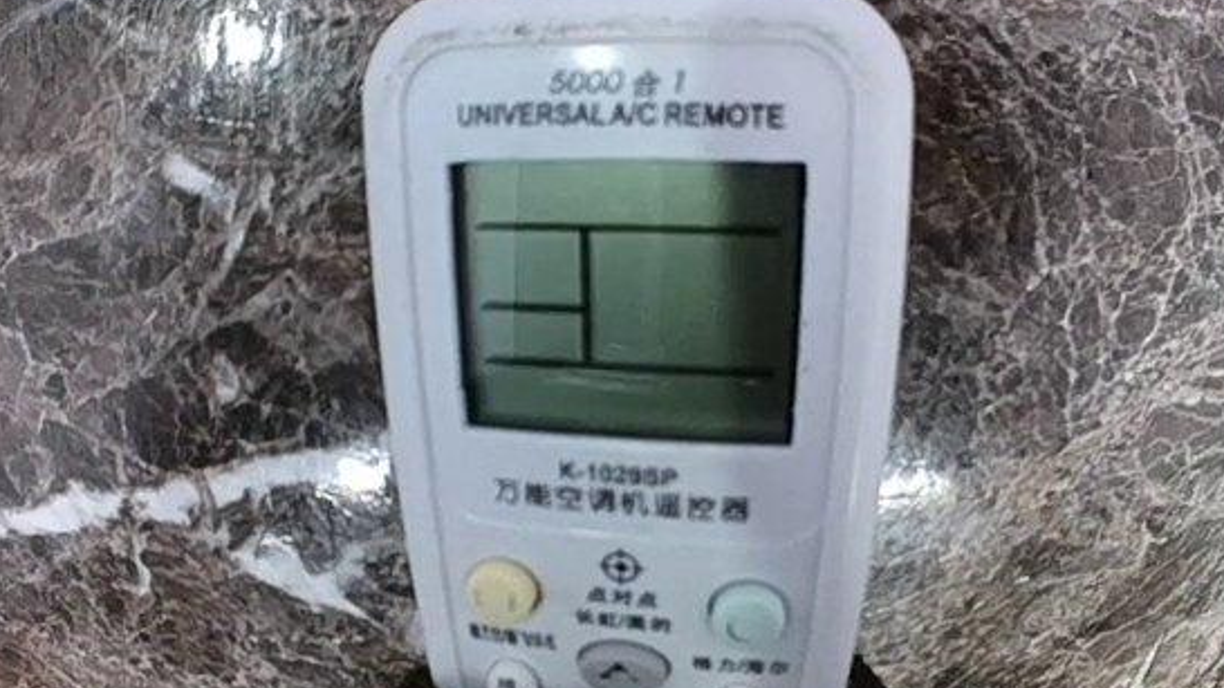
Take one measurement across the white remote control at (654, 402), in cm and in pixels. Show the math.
Real size ~ 4.7 cm
Opposite edges: (388, 402), (891, 402)
Size in pixels = 891 - 388 = 503 px
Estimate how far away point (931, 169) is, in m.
0.088
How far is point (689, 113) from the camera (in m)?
0.063
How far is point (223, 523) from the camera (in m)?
0.094
